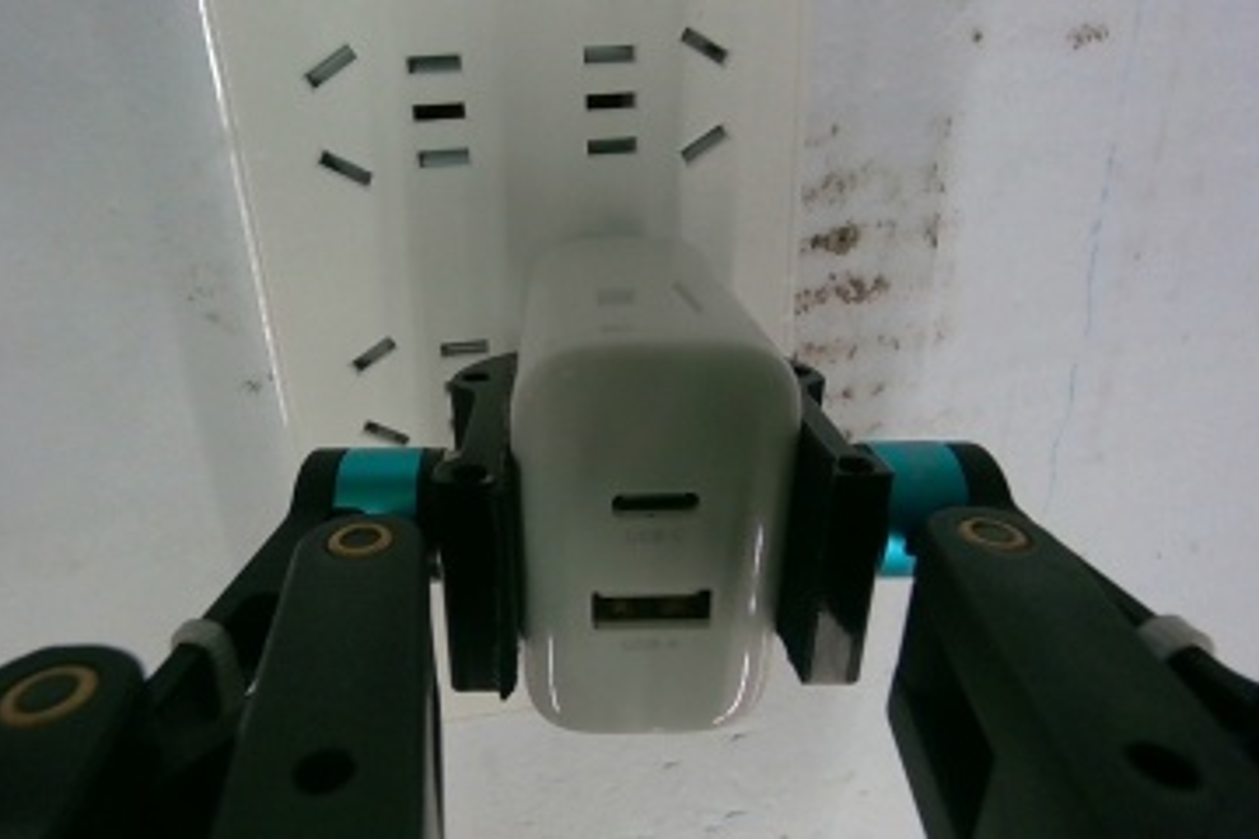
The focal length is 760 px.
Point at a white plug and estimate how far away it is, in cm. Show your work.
Position in the image: (655, 407)
Endpoints: (522, 484), (788, 484)
Span in pixels = 788 - 522 = 266 px
Real span ≈ 3.0 cm
Depth = focal length · real span / span in pixels = 760 · 3.0 / 266 = 8.6 cm
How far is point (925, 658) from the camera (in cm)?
7.5
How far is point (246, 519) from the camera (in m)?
0.159
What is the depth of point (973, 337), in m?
0.166
